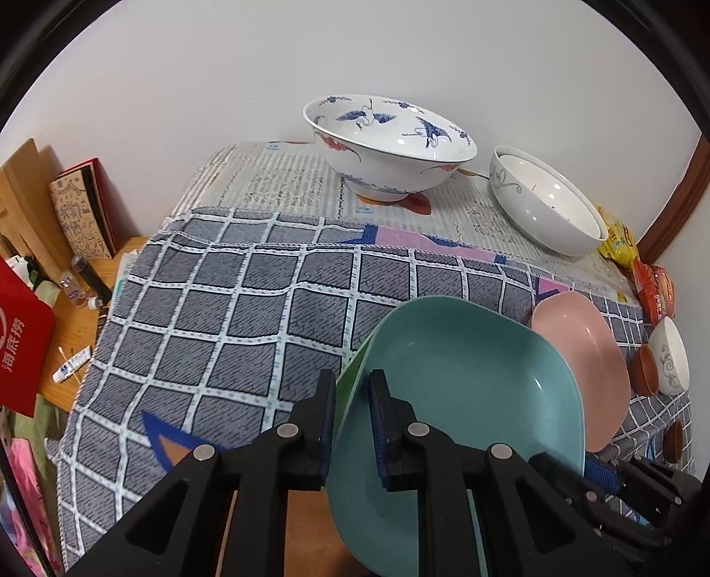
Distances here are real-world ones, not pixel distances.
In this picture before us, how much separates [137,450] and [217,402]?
6.1 centimetres

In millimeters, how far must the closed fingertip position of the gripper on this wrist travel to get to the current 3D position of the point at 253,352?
64

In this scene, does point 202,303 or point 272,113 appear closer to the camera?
point 202,303

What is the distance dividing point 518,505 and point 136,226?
666 millimetres

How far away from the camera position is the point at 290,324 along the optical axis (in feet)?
0.54

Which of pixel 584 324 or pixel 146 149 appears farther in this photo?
pixel 146 149

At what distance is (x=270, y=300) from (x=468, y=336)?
0.429 feet

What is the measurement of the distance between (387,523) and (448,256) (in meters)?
0.20

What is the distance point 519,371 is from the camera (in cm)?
14.7

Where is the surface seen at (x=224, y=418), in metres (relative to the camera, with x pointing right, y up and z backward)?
(-0.067, -0.058, -0.126)

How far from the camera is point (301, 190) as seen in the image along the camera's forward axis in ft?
0.87

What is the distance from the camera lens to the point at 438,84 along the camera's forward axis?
0.841 feet

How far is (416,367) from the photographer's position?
5.75 inches

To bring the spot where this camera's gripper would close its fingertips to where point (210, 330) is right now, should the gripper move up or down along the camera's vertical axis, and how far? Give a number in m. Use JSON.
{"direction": "up", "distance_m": 0.020}

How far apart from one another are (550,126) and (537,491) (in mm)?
482

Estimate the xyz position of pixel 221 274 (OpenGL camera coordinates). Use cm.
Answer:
(-9.7, 2.5, -19.0)

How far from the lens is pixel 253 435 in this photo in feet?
0.42

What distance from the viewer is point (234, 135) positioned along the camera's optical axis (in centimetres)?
31.5

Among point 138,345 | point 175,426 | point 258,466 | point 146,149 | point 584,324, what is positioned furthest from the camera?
point 146,149

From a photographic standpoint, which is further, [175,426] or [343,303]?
[343,303]

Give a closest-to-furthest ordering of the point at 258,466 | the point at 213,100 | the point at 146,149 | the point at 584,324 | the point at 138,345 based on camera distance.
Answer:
the point at 258,466 → the point at 138,345 → the point at 584,324 → the point at 213,100 → the point at 146,149

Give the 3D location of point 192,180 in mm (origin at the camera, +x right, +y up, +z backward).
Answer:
(-191, 156, -265)

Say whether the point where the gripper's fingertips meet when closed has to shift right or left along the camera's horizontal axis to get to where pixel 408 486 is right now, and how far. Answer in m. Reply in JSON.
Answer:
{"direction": "right", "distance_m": 0.017}

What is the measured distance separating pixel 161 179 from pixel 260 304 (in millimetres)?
395

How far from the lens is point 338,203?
0.858ft

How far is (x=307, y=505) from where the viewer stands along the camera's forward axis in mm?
115

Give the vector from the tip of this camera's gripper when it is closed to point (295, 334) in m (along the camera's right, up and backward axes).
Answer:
(-0.032, 0.019, -0.030)
